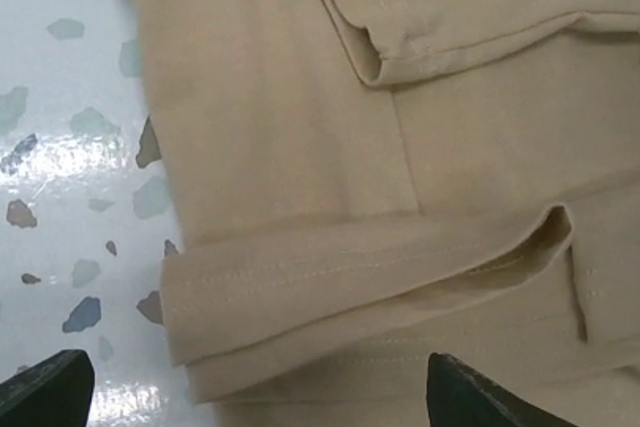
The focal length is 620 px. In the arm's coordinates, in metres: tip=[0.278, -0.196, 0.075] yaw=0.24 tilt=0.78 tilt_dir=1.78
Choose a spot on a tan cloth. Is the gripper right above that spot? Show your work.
Tan cloth: at (468, 117)
Where the gripper would land: (257, 339)
Error right in the image ≈ 0.071 m
Error up in the image ≈ 0.071 m
Image right, in the arm's axes = (cos(yaw), sin(yaw)) = (cos(0.24), sin(0.24)) = (0.971, 0.238)
Image up, in the arm's axes = (-sin(yaw), cos(yaw)) = (-0.238, 0.971)
Move = error right * image right + error up * image up = 0.071 * (0.971, 0.238) + 0.071 * (-0.238, 0.971) = (0.052, 0.086) m
New position = tip + move = (0.278, -0.196) + (0.052, 0.086) = (0.330, -0.110) m
Length of the move = sqrt(0.052^2 + 0.086^2) = 0.100 m
Lined up (within 0.02 m)? 0.100 >= 0.02, so no
